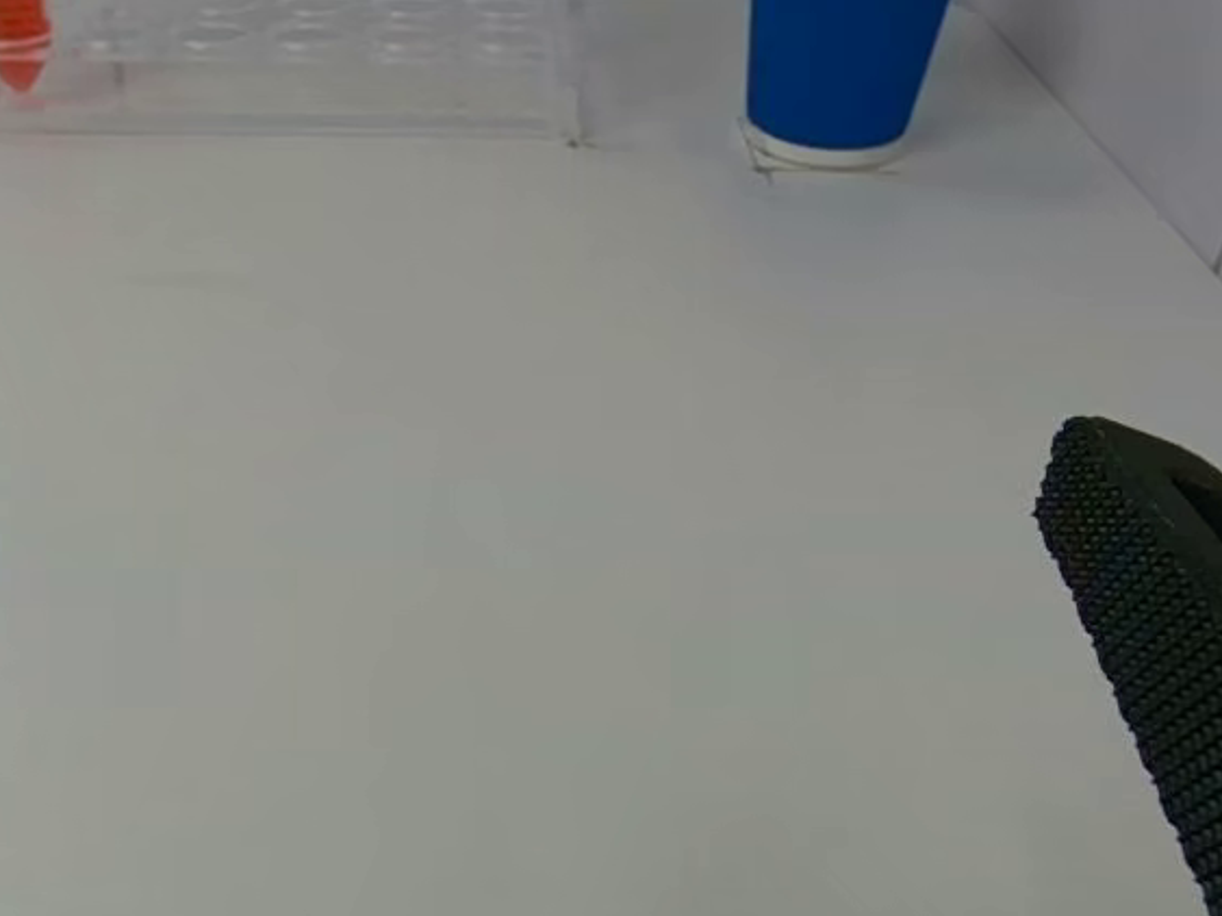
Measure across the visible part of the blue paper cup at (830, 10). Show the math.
Actual size ~ 6.2 cm
Opposite edges: (751, 8), (942, 15)
Size in pixels = sqrt((942 - 751)**2 + (15 - 8)**2) = 191 px
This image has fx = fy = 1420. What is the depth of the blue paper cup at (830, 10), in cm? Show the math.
Depth = focal length * actual size / size in pixels = 1420 * 6.2 / 191 = 46.1 cm
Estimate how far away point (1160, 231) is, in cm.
47.4
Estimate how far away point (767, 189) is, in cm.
49.5
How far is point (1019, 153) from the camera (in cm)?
52.3
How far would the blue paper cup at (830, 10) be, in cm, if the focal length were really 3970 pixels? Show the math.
Depth = focal length * actual size / size in pixels = 3970 * 6.2 / 191 = 128.9 cm
